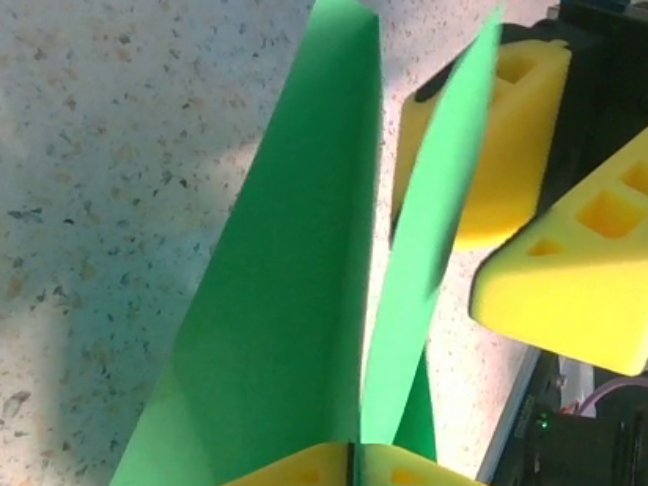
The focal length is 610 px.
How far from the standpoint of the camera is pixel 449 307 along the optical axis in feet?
1.03

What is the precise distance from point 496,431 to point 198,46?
0.33m

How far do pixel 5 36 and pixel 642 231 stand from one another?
0.12 meters

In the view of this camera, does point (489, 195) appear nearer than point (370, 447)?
No

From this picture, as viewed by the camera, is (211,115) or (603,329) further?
(211,115)

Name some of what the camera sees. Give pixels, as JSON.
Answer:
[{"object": "thin paper", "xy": [277, 302]}]

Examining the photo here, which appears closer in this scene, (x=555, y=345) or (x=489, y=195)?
(x=555, y=345)

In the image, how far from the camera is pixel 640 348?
0.391 feet

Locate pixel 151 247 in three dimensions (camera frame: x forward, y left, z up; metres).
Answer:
(0.145, 0.040, -0.001)

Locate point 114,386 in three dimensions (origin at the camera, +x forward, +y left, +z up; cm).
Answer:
(13.6, 4.6, -3.2)

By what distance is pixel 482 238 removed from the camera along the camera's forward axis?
6.37 inches

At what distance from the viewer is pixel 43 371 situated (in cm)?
12.1

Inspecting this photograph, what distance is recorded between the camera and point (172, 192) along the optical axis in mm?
150

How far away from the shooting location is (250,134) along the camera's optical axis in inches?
6.86

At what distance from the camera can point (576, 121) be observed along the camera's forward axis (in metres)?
0.16

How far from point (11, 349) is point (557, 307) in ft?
0.34

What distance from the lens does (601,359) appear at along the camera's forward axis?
123mm

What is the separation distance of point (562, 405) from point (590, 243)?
0.47 meters
